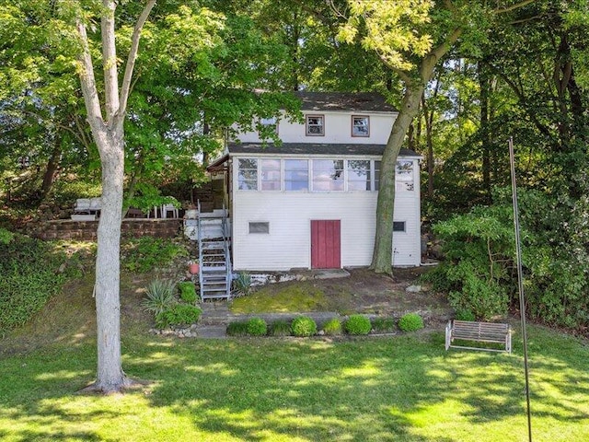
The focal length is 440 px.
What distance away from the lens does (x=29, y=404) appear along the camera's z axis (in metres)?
7.43

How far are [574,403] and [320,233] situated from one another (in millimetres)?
9446

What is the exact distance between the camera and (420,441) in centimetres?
638

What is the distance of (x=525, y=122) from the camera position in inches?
714

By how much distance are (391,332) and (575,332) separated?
16.8 feet

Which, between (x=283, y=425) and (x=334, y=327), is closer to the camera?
(x=283, y=425)

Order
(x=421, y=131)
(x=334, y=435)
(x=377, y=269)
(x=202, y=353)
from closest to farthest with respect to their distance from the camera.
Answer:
1. (x=334, y=435)
2. (x=202, y=353)
3. (x=377, y=269)
4. (x=421, y=131)

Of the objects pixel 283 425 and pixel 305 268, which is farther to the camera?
pixel 305 268

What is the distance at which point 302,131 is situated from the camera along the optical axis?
17.0 meters

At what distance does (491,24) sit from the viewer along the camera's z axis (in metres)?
13.7

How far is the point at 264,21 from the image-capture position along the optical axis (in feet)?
64.7

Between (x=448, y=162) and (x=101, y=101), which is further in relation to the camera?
(x=448, y=162)

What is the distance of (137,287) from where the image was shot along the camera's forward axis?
525 inches

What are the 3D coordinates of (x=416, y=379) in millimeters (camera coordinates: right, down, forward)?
(2370, 3085, 8648)

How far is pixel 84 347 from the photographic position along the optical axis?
1051 centimetres

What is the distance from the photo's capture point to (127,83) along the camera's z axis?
8047 mm

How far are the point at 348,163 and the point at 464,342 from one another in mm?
7509

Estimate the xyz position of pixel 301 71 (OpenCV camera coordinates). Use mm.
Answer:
(353, -7640, 22734)

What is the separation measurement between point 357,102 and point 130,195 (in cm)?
973

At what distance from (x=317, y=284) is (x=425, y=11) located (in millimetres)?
8306

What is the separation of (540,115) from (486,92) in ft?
16.5

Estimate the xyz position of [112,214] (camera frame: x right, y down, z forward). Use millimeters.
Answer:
(-3347, -127, 8195)

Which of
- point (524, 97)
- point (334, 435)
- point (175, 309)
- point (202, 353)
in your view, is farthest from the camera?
point (524, 97)
